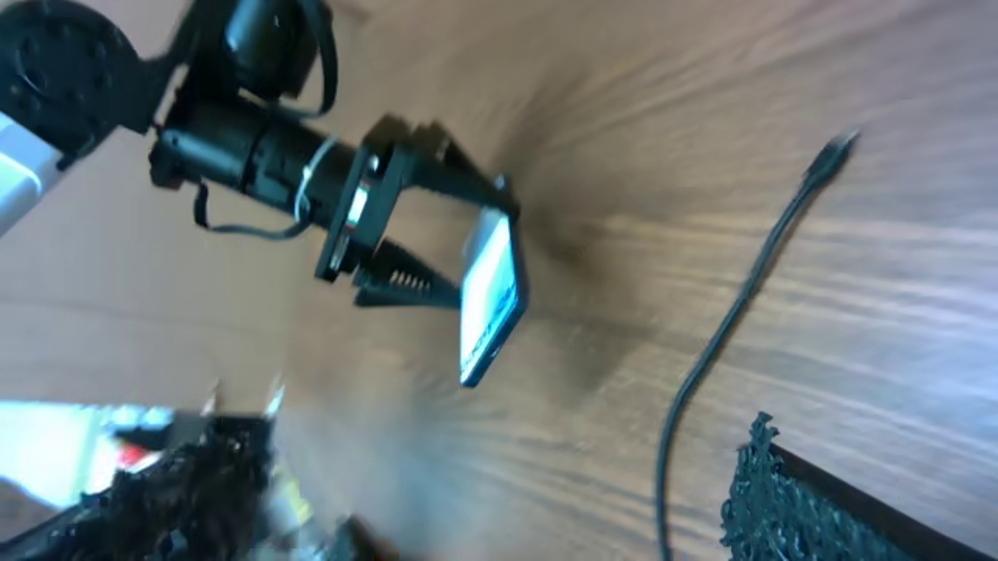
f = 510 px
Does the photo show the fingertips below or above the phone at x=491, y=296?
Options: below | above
below
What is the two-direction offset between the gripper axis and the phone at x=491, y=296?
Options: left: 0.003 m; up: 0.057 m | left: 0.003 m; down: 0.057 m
left: 0.003 m; down: 0.057 m
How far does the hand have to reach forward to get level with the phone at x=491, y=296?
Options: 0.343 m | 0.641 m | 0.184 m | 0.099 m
0.184 m
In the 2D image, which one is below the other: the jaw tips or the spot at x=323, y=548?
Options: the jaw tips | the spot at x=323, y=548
the spot at x=323, y=548
